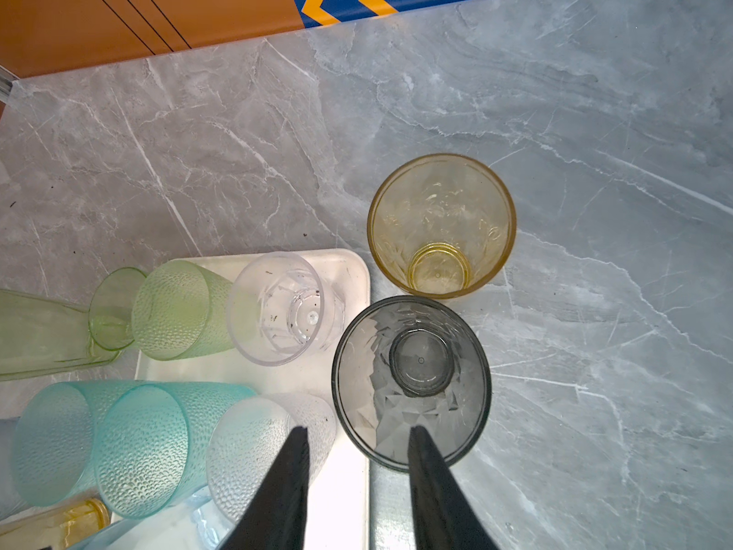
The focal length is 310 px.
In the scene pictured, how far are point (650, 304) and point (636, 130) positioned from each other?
0.158 meters

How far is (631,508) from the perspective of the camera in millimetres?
243

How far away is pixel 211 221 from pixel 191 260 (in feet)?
0.172

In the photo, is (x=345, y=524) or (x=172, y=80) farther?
(x=172, y=80)

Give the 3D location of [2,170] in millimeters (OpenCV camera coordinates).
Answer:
(-609, -164, 503)

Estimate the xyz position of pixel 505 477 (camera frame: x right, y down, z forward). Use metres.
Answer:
(0.117, 0.159, 0.265)

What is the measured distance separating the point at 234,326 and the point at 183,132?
1.082 feet

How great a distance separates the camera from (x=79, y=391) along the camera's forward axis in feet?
0.771

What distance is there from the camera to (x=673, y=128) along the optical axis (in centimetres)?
29.1

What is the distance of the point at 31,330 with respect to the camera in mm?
280

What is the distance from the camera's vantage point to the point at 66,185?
46.0cm

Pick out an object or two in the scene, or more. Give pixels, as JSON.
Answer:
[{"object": "smoky grey glass", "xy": [409, 381]}, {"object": "yellow glass", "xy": [440, 223]}]

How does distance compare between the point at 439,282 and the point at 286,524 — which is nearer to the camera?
the point at 286,524

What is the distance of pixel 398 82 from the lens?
1.205 feet

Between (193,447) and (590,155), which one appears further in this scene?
(590,155)

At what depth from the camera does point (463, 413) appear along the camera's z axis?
0.522ft

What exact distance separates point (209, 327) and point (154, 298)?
0.197 feet

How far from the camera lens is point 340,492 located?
28.8cm
